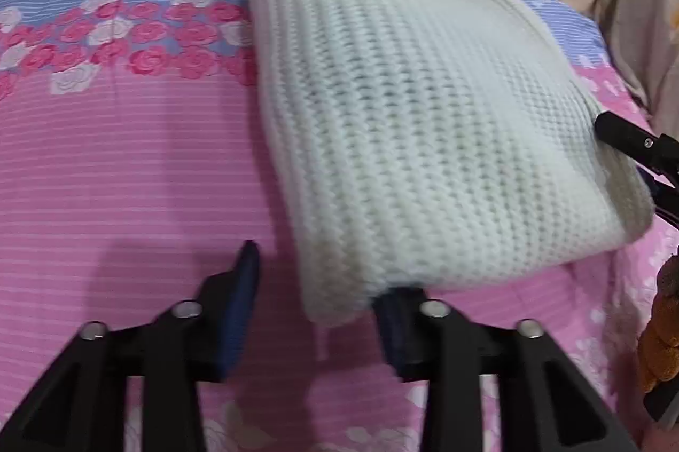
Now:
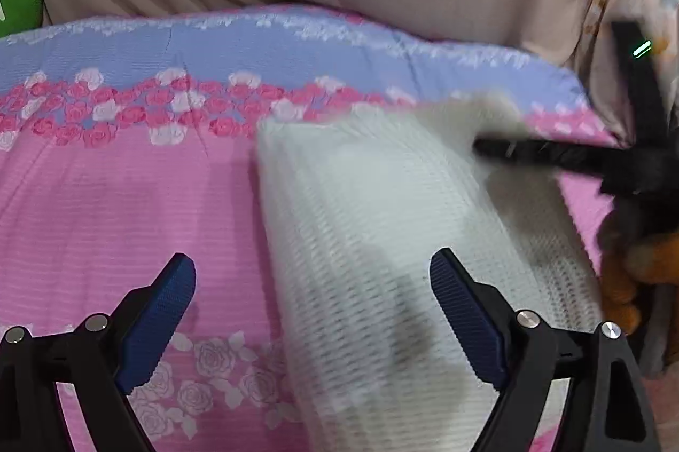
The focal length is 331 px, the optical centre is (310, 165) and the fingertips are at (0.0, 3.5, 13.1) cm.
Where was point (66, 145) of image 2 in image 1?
out of view
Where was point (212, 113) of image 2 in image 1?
[137, 43]
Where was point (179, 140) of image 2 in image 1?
[85, 84]
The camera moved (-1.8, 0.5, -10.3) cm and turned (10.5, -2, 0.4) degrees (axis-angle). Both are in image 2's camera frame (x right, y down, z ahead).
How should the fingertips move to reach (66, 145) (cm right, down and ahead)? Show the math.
In image 1: out of view, so can't triangulate
Depth by eye: about 24.7 cm
Right of the camera: about -22.8 cm
Down from the camera: about -1.9 cm
Offset = (right, down, depth) - fingertips = (-22.8, -1.9, 24.7) - (0.0, 3.5, 13.1) = (-22.8, -5.4, 11.6) cm
If I closed now, would that point be between the fingertips? no
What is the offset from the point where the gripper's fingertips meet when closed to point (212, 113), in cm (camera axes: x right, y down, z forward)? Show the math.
In image 1: (137, 43)
Lens distortion: too large to triangulate
Depth by eye: about 31.7 cm
Right of the camera: about -9.8 cm
Down from the camera: about -5.2 cm
Offset = (right, down, depth) - fingertips = (-9.8, -5.2, 31.7) - (0.0, 3.5, 13.1) = (-9.8, -8.7, 18.6) cm
If I closed now, would that point be between the fingertips? no
